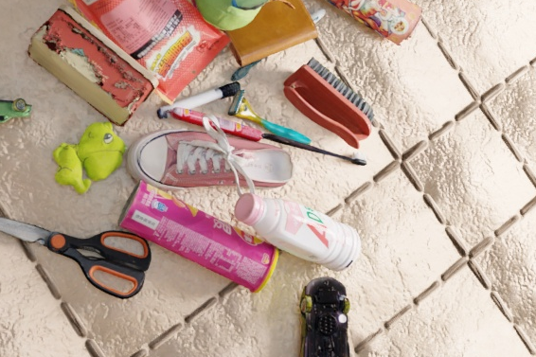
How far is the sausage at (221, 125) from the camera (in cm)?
123.0
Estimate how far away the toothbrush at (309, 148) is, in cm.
125.5
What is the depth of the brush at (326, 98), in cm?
126.9
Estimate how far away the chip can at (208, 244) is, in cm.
116.6
